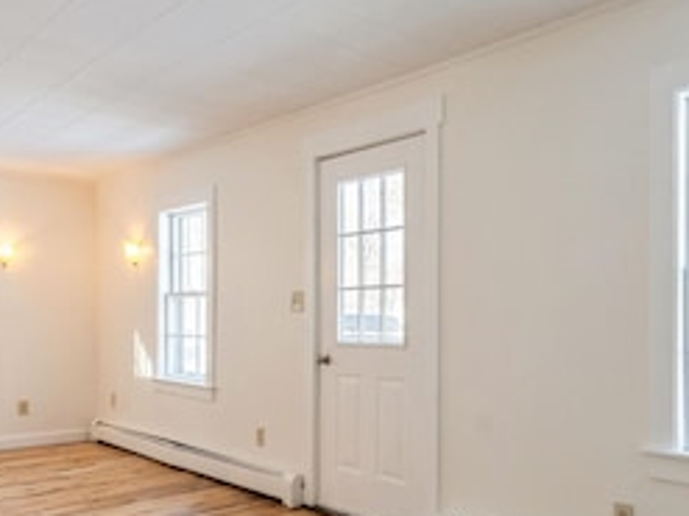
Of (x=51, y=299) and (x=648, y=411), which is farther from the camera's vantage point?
(x=51, y=299)

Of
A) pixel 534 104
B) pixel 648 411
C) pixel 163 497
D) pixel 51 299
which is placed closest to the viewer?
pixel 648 411

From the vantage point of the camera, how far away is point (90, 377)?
7.27m

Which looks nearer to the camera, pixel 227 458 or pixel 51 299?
pixel 227 458

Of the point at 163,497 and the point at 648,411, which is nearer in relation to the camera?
the point at 648,411

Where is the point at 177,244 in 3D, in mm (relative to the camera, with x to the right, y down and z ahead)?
(-1288, -85, 6336)

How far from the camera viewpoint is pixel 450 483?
145 inches

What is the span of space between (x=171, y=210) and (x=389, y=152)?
259 cm

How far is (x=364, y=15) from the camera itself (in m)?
3.32

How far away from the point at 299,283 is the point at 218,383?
1238mm

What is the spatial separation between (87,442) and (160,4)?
490 centimetres

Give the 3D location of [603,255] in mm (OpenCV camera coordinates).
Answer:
(1064, -7, 3056)

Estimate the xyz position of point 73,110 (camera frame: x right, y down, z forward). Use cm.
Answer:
(-160, -87, 497)

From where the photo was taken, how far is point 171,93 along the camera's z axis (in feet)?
14.9

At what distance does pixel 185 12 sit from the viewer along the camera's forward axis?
3.38 metres

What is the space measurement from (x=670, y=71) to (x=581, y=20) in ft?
1.68

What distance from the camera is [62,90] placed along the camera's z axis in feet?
15.0

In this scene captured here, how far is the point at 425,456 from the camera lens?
3.81 meters

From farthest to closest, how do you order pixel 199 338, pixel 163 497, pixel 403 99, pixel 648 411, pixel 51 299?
pixel 51 299
pixel 199 338
pixel 163 497
pixel 403 99
pixel 648 411

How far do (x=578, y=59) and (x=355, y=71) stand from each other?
1.24 metres

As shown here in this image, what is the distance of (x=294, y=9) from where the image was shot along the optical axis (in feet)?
10.8

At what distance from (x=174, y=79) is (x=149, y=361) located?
2934 millimetres

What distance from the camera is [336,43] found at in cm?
366
